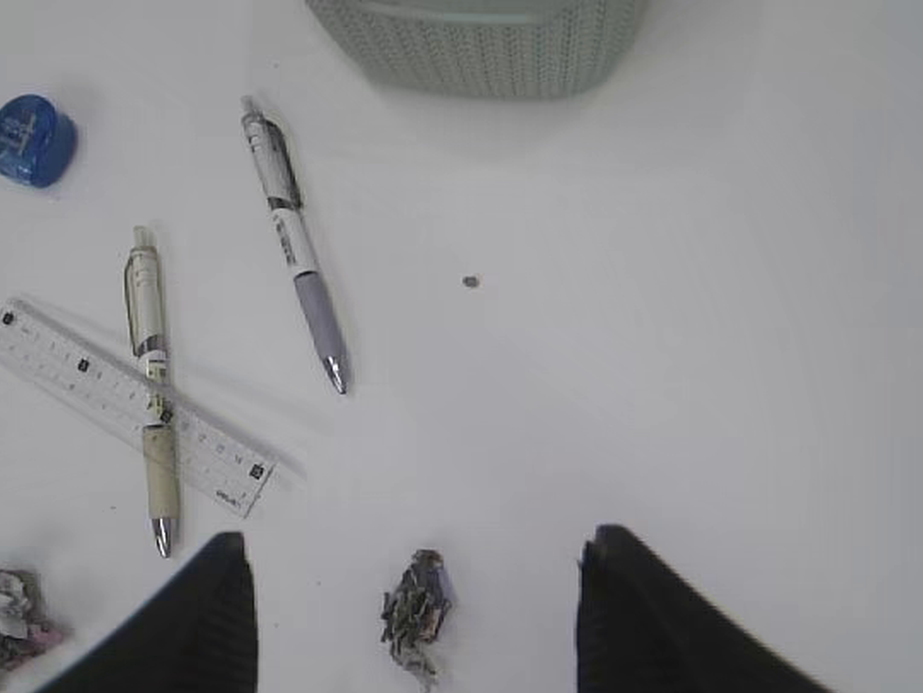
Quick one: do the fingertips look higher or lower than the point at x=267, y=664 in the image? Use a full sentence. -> The fingertips are higher in the image.
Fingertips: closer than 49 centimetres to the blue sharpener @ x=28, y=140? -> yes
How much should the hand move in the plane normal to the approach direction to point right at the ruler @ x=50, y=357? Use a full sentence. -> Move the gripper 15.9 centimetres to the left and 7.6 centimetres down.
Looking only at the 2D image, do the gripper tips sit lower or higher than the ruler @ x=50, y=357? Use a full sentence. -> In the 2D image, the gripper tips appear lower than the ruler @ x=50, y=357.
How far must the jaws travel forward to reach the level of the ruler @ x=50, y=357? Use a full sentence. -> Only counting the approach direction, the ruler @ x=50, y=357 is forward of the fingertip plane by 25.5 centimetres.
